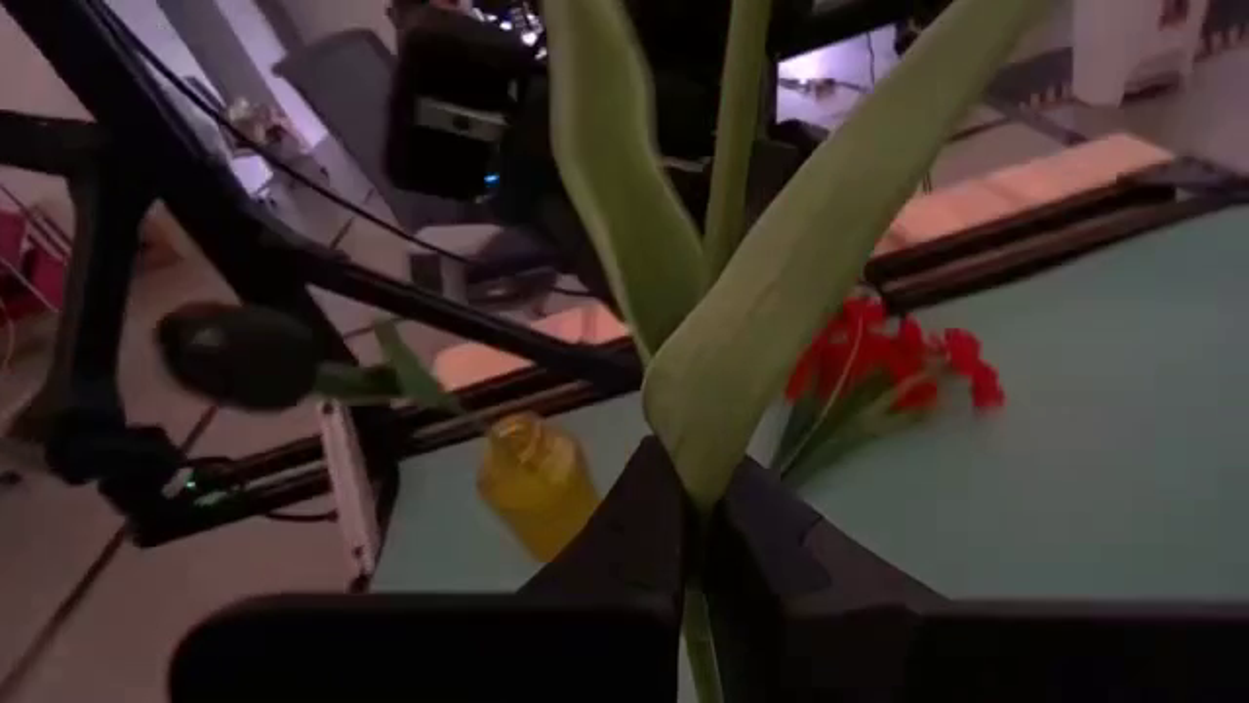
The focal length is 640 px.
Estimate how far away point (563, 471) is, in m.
0.395
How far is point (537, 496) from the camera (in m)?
0.386
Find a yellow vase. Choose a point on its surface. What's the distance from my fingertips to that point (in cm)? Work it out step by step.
Where the fingertips would meet: at (692, 462), depth ≈ 10.9 cm
Yellow vase: at (535, 487), depth ≈ 38.9 cm
Ahead = object depth - fingertip depth = 38.9 - 10.9 = 28.0 cm
Right of the fingertips ≈ -6.9 cm
Down from the fingertips ≈ 6.3 cm
Total distance = sqrt(ahead^2 + right^2 + down^2) = sqrt(28.0^2 + (-6.9)^2 + 6.3^2) = 29.5 cm
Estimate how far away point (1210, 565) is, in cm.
30.7
